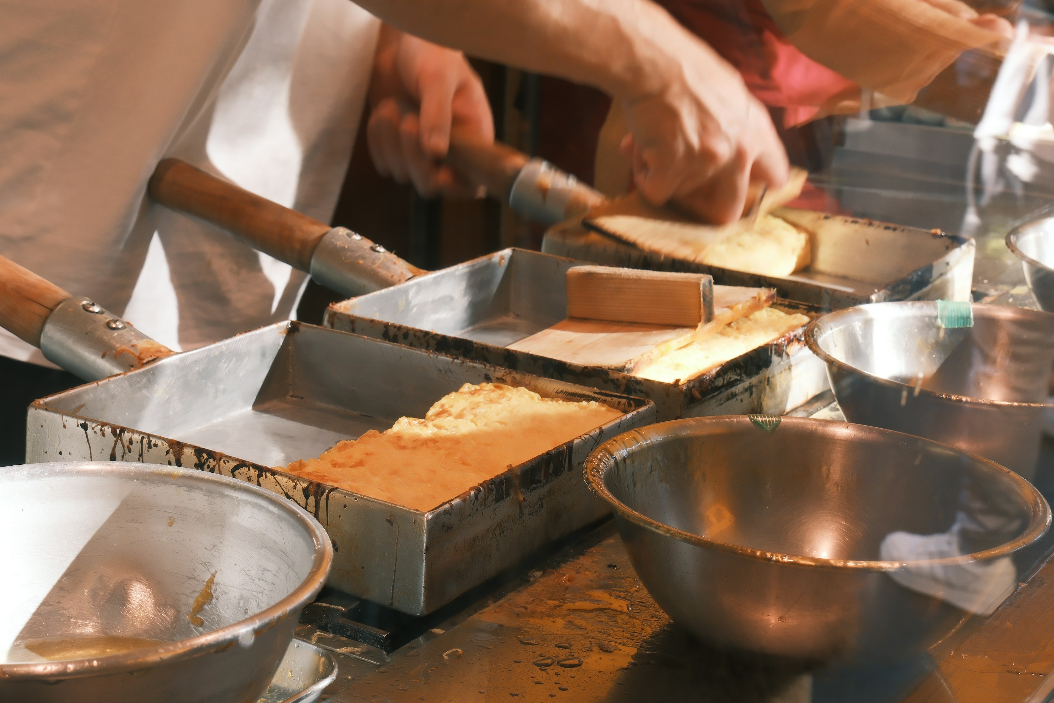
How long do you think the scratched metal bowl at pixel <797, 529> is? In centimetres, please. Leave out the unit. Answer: 18.9
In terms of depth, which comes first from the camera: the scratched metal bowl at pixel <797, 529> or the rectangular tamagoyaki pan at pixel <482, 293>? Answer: scratched metal bowl
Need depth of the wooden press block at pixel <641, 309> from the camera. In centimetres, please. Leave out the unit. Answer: 87.3
